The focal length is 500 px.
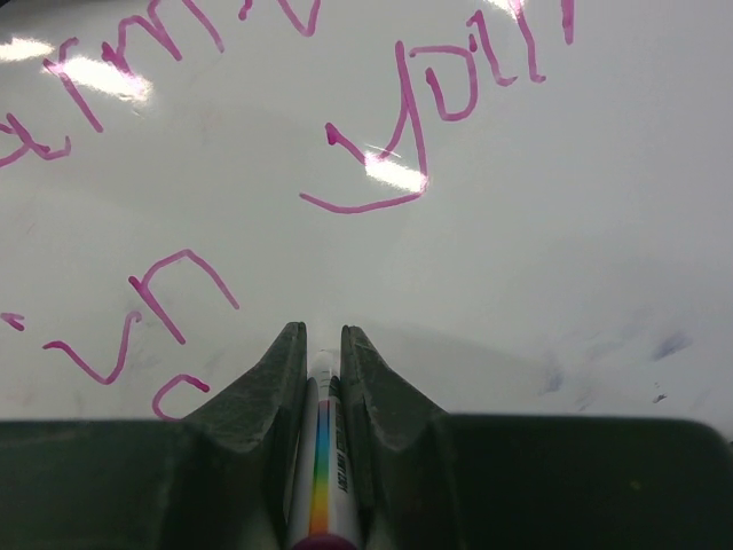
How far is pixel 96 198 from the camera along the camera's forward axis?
17.3cm

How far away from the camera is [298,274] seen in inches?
7.24

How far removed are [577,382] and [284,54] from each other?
0.544ft

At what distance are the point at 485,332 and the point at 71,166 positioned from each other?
164 mm

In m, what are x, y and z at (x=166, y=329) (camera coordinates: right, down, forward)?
(-0.076, 0.021, 0.184)

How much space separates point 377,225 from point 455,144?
40 mm

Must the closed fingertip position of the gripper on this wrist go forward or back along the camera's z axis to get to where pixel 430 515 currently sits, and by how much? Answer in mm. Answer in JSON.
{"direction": "back", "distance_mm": 111}

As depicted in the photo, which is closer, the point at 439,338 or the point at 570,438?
the point at 570,438

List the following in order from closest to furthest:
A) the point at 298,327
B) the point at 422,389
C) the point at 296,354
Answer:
the point at 296,354, the point at 298,327, the point at 422,389

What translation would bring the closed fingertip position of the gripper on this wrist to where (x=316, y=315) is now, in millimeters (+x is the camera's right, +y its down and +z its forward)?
(-6, -3, 38)

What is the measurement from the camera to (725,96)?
0.185 m

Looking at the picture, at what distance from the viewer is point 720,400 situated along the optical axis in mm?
209

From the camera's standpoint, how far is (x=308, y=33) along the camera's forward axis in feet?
0.554

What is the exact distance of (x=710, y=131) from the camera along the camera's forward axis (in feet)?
0.614

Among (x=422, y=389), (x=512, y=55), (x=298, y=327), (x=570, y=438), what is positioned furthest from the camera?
(x=422, y=389)

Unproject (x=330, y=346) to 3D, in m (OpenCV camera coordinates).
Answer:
(-0.014, 0.027, 0.190)

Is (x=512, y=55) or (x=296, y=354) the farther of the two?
(x=512, y=55)

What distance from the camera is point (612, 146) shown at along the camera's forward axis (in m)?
0.185

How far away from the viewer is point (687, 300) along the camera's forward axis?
7.83 inches

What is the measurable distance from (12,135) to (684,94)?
240 millimetres

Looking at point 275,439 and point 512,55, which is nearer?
point 275,439

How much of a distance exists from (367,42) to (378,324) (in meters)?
0.101

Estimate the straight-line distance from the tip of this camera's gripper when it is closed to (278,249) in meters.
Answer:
0.047

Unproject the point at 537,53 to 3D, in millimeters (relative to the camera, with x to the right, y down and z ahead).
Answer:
(60, -78, 177)

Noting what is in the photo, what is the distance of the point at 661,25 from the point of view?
0.585ft

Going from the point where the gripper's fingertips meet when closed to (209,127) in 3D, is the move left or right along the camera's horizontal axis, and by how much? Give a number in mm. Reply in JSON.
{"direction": "left", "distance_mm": 42}

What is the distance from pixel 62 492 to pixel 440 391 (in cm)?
17.8
